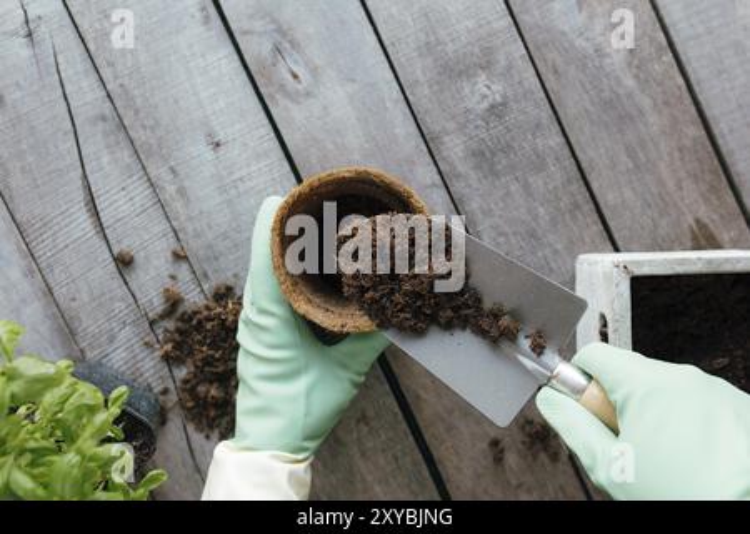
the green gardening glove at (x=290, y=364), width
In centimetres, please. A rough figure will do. 10 centimetres.
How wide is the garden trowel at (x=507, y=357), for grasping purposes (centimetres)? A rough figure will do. 9 centimetres.
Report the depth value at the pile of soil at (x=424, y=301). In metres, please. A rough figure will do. 0.72 metres.
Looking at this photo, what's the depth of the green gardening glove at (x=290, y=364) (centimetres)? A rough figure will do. 79 centimetres.
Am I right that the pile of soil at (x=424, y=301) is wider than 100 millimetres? No.
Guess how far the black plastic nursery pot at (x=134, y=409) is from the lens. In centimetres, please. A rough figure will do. 81 centimetres.
